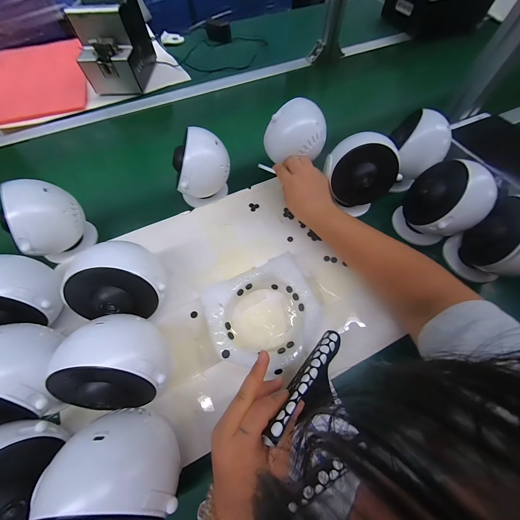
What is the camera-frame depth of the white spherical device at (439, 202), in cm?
35.1
